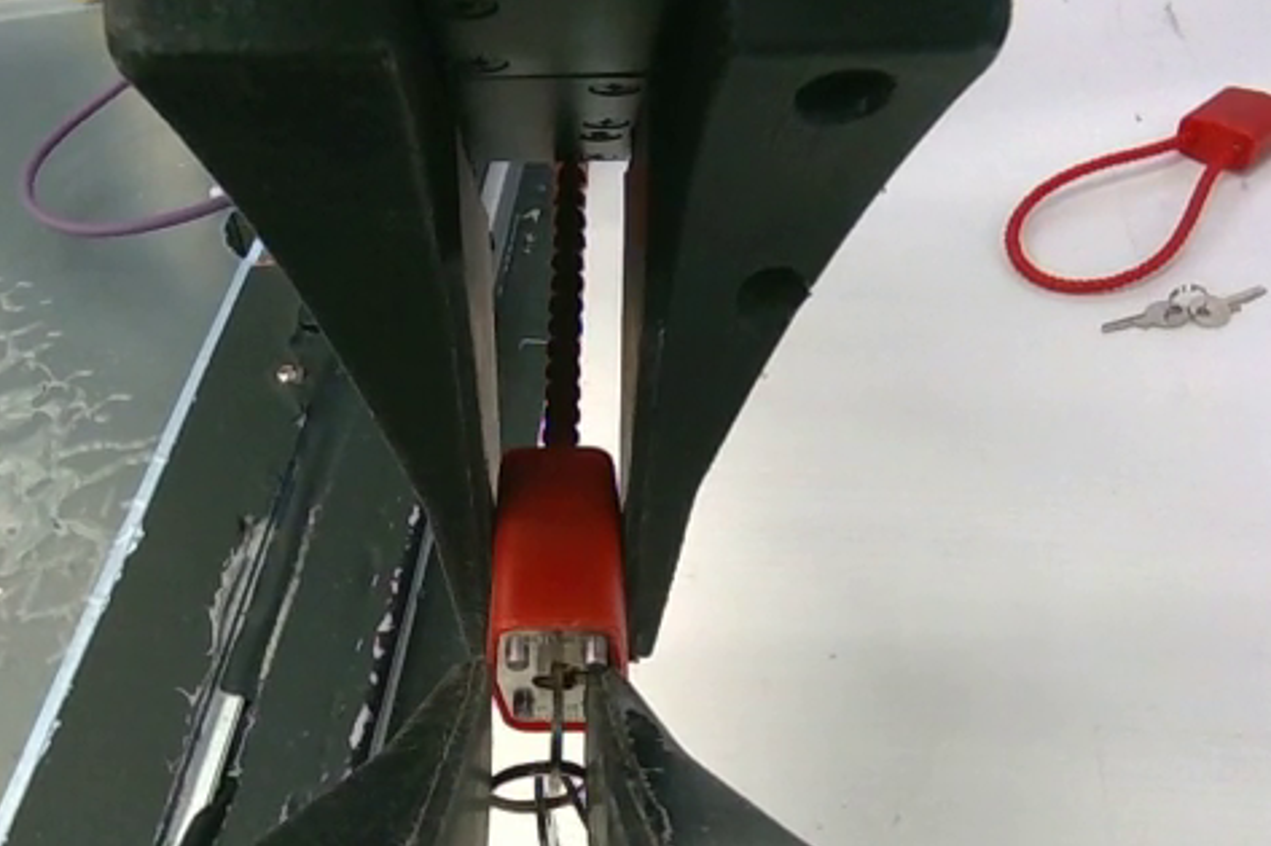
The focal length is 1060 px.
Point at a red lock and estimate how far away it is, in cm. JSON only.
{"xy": [554, 616], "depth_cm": 13.8}
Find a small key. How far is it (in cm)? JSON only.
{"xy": [1164, 310], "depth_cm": 41.0}
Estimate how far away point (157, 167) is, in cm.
60.0
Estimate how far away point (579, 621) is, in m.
0.138
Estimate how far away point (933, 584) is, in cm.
36.1
